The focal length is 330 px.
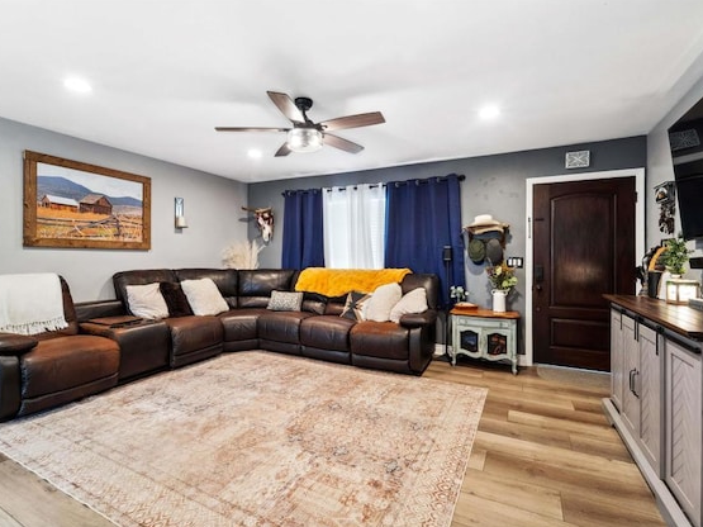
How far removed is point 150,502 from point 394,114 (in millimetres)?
3116

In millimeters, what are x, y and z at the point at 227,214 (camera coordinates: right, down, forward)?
(-2016, -795, 5444)

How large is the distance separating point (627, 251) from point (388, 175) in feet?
9.40

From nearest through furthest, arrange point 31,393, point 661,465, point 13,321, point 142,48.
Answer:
1. point 661,465
2. point 142,48
3. point 31,393
4. point 13,321

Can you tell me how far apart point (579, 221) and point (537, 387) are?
1852 mm

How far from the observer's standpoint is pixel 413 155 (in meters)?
4.08

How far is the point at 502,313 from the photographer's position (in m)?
3.62

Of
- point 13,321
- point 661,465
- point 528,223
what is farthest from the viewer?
point 528,223

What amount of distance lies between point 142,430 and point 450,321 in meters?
3.18

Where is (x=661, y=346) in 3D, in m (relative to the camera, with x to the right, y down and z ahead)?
(1.55, 0.41, 1.64)

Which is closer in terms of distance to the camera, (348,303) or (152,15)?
(152,15)

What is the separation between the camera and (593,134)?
3363 mm

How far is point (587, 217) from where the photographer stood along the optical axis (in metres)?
3.57

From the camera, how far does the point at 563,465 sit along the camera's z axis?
75.8 inches

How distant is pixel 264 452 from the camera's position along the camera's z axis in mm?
2046

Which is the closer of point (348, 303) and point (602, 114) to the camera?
point (602, 114)

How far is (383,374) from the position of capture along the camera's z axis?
3.42 m

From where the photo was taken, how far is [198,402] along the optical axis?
2.74m

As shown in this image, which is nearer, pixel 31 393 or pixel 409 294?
pixel 31 393

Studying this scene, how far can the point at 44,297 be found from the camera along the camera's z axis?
3.12 m

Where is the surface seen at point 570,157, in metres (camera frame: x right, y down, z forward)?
(2.42, -1.17, 3.63)

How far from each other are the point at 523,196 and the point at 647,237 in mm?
1232

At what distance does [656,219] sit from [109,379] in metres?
5.21
